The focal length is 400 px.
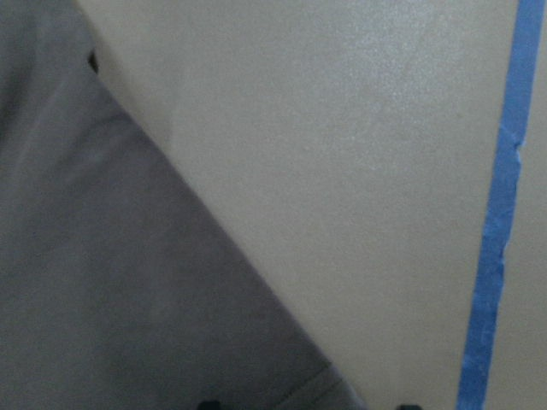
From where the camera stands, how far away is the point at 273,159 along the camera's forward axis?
0.15m

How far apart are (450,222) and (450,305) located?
3.0 cm

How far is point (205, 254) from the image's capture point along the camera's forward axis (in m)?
0.15

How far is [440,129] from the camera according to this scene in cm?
14.9

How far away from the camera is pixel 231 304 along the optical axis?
0.15 meters

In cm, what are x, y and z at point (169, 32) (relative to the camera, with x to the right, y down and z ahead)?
(-4.1, -6.7, 15.6)

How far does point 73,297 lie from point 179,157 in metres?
0.07

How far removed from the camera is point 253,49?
154 millimetres

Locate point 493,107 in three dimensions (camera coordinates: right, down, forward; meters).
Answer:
(0.082, -0.036, 0.149)

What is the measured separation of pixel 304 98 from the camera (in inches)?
5.97

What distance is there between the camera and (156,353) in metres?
0.15

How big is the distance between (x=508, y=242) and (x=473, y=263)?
1.5 cm

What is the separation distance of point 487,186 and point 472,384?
72mm

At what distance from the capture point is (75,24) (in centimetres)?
15.7

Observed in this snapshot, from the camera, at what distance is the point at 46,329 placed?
0.15 meters

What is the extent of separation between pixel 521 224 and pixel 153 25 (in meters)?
0.16

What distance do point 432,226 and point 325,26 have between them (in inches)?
3.43

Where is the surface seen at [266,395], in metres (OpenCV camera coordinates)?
(-0.003, 0.070, 0.144)
